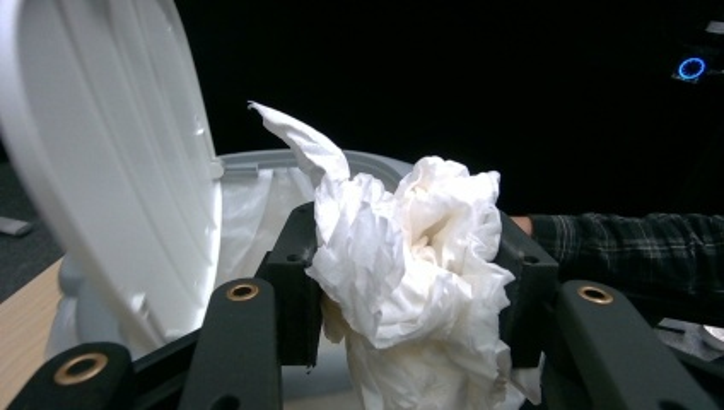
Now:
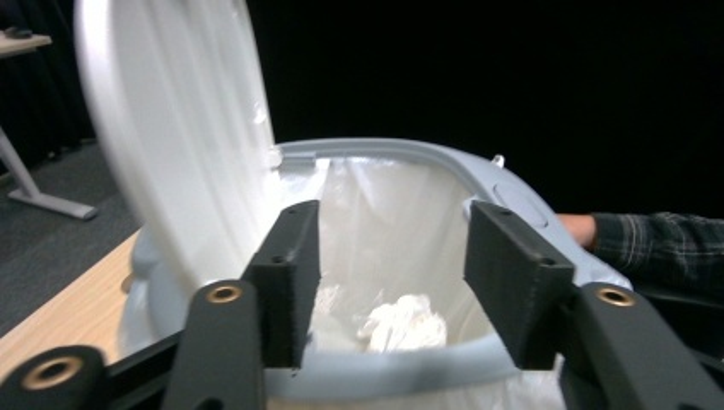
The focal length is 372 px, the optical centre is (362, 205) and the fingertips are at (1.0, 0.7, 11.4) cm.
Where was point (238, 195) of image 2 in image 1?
[175, 209]
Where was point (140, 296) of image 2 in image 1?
[69, 313]
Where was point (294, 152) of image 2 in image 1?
[236, 164]
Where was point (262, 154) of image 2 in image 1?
[203, 166]
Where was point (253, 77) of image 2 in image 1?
[192, 91]
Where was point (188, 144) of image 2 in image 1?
[115, 158]
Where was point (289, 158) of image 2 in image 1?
[231, 169]
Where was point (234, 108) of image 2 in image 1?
[169, 121]
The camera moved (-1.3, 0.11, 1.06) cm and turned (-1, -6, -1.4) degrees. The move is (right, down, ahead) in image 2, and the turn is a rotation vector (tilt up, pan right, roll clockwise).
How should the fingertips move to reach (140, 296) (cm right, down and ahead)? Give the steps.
Same point in image 1: (69, 313)
Lens distortion: small
Without the rotation = (69, 313) rotated by (1, 6, 1.4) degrees = (126, 292)
Shift in x = 126 - 140 = -14 px
Pixels from centre = 126 - 362 = -236 px
Depth = (focal length · move right - pixels from centre · move ahead) / shift = (372 · (-1.3) - (-236) · 1.06) / (-14) = (-483.6 - (-250.16)) / (-14) = -233.44 / (-14) = 16.7 cm
Right of the camera = (x - centre x) · depth / focal length = (140 - 362) · 16.7 / 372 = -10.0 cm
Down from the camera = (y - centre y) · depth / focal length = (296 - 205) · 16.7 / 372 = 4.1 cm
Offset = (right, down, depth) - fingertips = (-10.0, 4.1, 16.7) - (1.0, 0.7, 11.4) = (-11.0, 3.4, 5.3) cm
Between the fingers? no
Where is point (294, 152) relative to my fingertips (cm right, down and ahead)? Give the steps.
Same point in image 1: (236, 164)
Lens distortion: small
Without the rotation = (236, 164) rotated by (1, 6, 1.4) degrees = (279, 156)
Shift in x = 279 - 294 = -15 px
Pixels from centre = 279 - 362 = -83 px
Depth = (focal length · move right - pixels from centre · move ahead) / shift = (372 · (-1.3) - (-83) · 1.06) / (-15) = (-483.6 - (-87.98)) / (-15) = -395.62 / (-15) = 26.4 cm
Right of the camera = (x - centre x) · depth / focal length = (294 - 362) · 26.4 / 372 = -4.8 cm
Down from the camera = (y - centre y) · depth / focal length = (152 - 205) · 26.4 / 372 = -3.8 cm
Offset = (right, down, depth) - fingertips = (-4.8, -3.8, 26.4) - (1.0, 0.7, 11.4) = (-5.8, -4.5, 15.0) cm
Between the fingers? no
